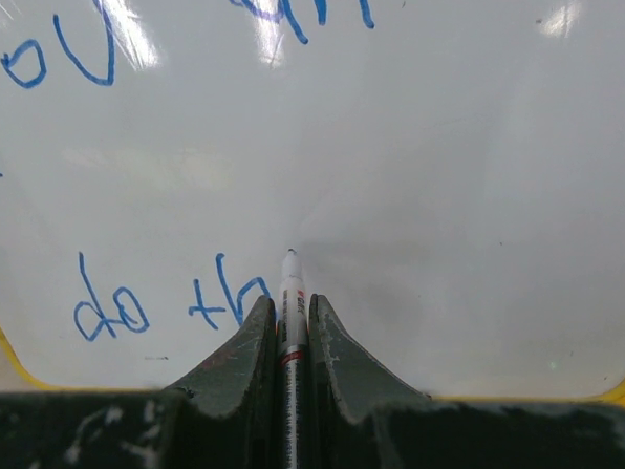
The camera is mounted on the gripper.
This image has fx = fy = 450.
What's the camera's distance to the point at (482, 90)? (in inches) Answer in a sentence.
The depth of the point at (482, 90) is 6.5in.
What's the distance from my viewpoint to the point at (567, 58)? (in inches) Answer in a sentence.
The point at (567, 58) has a depth from the camera of 6.1in.
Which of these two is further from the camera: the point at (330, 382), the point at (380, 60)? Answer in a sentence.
Of the point at (330, 382) and the point at (380, 60), the more remote from the camera is the point at (380, 60).
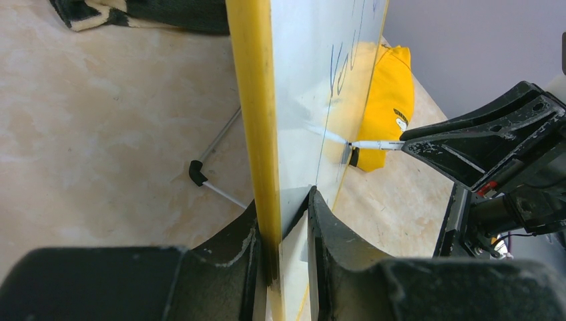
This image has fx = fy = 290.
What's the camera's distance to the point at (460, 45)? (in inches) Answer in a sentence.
The depth of the point at (460, 45) is 27.4in.
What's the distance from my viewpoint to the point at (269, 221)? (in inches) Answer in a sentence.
The point at (269, 221) has a depth from the camera of 3.7in.
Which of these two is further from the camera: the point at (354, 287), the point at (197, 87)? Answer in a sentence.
Of the point at (354, 287) and the point at (197, 87), the more remote from the camera is the point at (197, 87).
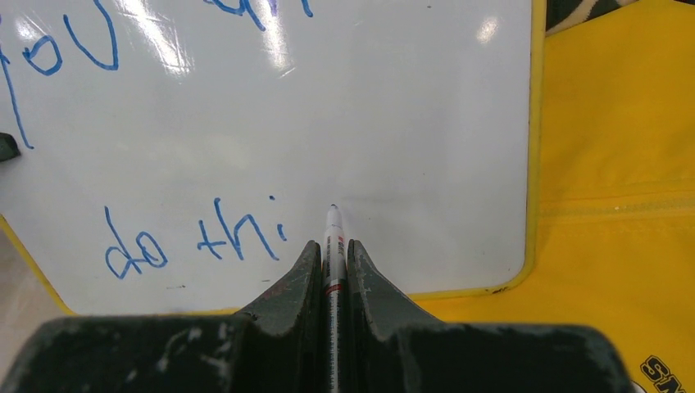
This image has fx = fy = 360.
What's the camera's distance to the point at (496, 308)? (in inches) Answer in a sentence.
The depth of the point at (496, 308) is 9.0in.
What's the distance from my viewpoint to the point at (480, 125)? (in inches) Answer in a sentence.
The point at (480, 125) has a depth from the camera of 7.3in.
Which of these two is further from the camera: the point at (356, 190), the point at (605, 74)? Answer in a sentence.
Of the point at (356, 190) and the point at (605, 74), the more remote from the camera is the point at (605, 74).
